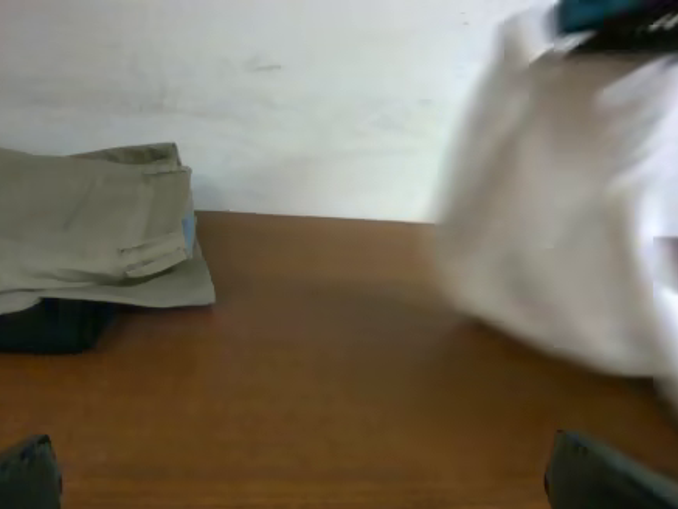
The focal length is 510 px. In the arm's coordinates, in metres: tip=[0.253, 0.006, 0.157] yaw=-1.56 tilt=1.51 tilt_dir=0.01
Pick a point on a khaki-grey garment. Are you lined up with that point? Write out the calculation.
Khaki-grey garment: at (6, 227)
Going straight down, the gripper lands: below the image
Offset right in the image ≈ -0.246 m
Offset up in the image ≈ 0.320 m
Image right, in the arm's axes = (cos(yaw), sin(yaw)) = (cos(-1.56), sin(-1.56)) = (0.011, -1.000)
Image up, in the arm's axes = (-sin(yaw), cos(yaw)) = (1.000, 0.011)
Move = offset right × image right + offset up × image up = -0.246 × (0.011, -1.000) + 0.320 × (1.000, 0.011) = (0.317, 0.250) m
New position = tip + move = (0.253, 0.006) + (0.317, 0.250) = (0.570, 0.256) m
Distance to move = √(0.317² + 0.250²) = 0.404 m
Lined up (within 0.02 m)? 0.404 ≥ 0.02, so no
